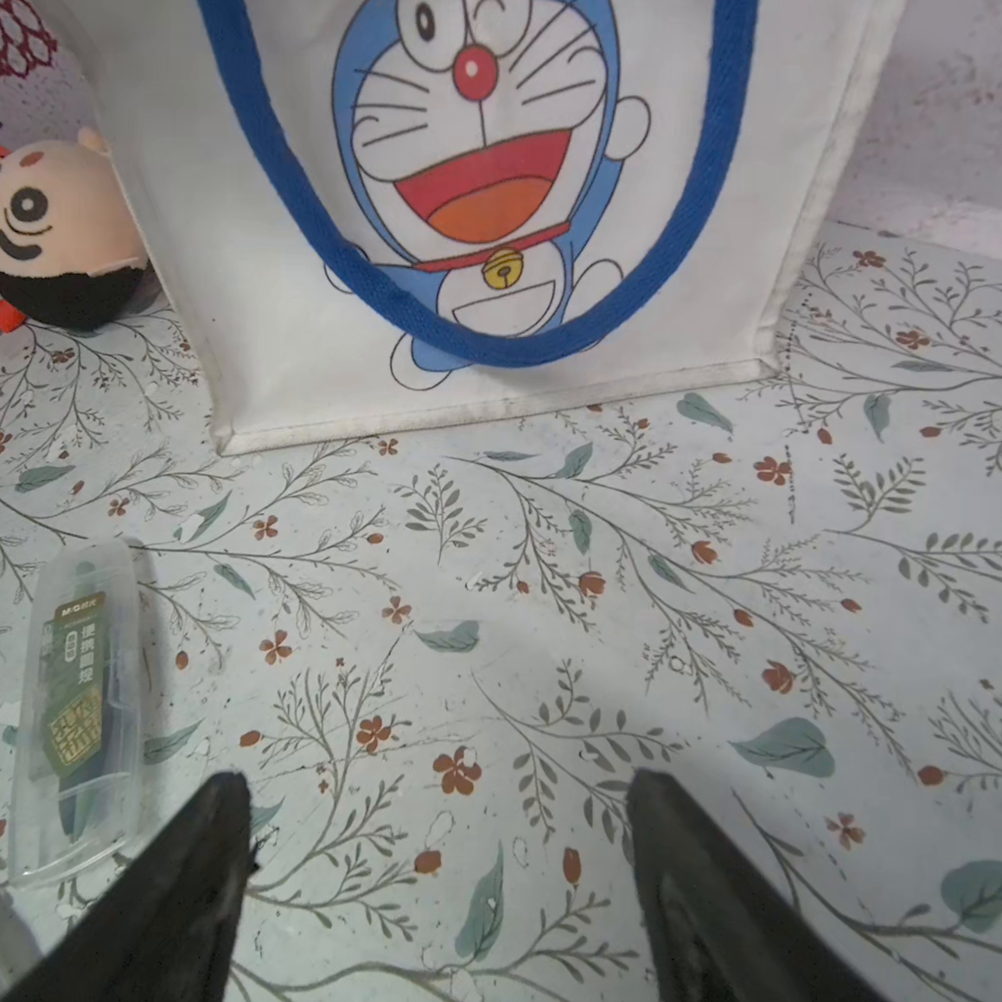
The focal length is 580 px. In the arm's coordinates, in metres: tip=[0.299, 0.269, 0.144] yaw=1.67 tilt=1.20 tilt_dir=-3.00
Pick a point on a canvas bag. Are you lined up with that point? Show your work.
Canvas bag: at (479, 192)
Going straight down, the gripper lands at: (491, 923)
Error right in the picture ≈ 0.013 m, ignoring height (the point only appears left of the landing spot because of the viewpoint)
Error up in the picture ≈ 0.226 m
Picture right, in the arm's axes = (cos(yaw), sin(yaw)) = (cos(1.67), sin(1.67)) = (-0.099, 0.995)
Picture up, in the arm's axes = (-sin(yaw), cos(yaw)) = (-0.995, -0.099)
Move = error right × picture right + error up × picture up = 0.013 × (-0.099, 0.995) + 0.226 × (-0.995, -0.099) = (-0.226, -0.009) m
Goal = tip + move = (0.299, 0.269) + (-0.226, -0.009) = (0.073, 0.260) m
Length of the move = √((-0.226)² + (-0.009)²) = 0.226 m
Lined up (within 0.02 m)? 0.226 ≥ 0.02, so no
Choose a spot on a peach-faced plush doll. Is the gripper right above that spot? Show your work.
Peach-faced plush doll: at (53, 235)
Going straight down, the gripper lands at: (491, 923)
Error right in the picture ≈ -0.246 m
Error up in the picture ≈ 0.313 m
Picture right, in the arm's axes = (cos(yaw), sin(yaw)) = (cos(1.67), sin(1.67)) = (-0.099, 0.995)
Picture up, in the arm's axes = (-sin(yaw), cos(yaw)) = (-0.995, -0.099)
Move = error right × picture right + error up × picture up = -0.246 × (-0.099, 0.995) + 0.313 × (-0.995, -0.099) = (-0.287, -0.276) m
Goal = tip + move = (0.299, 0.269) + (-0.287, -0.276) = (0.012, -0.007) m
Length of the move = √((-0.287)² + (-0.276)²) = 0.398 m
Lined up (within 0.02 m)? 0.398 ≥ 0.02, so no
